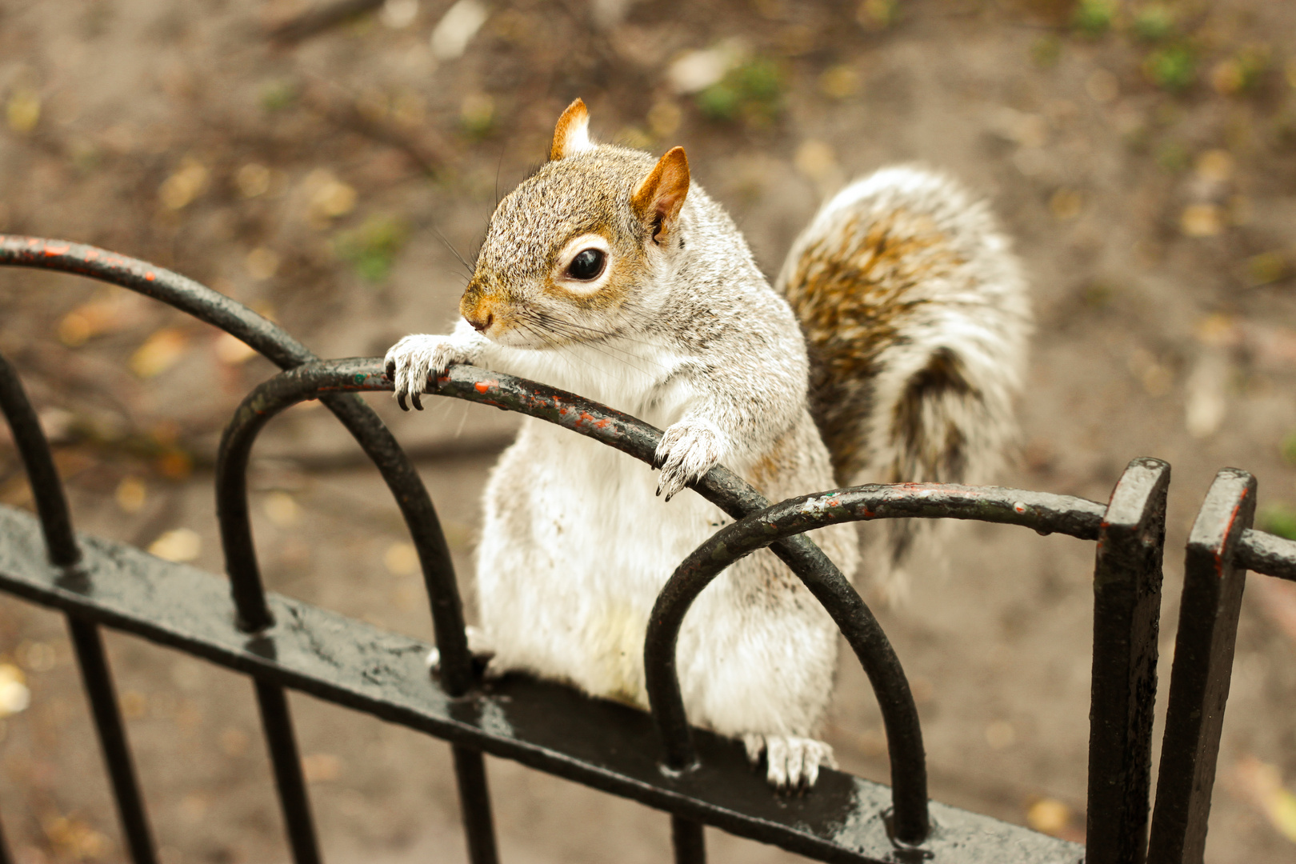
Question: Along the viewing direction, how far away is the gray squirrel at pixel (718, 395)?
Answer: 570 millimeters

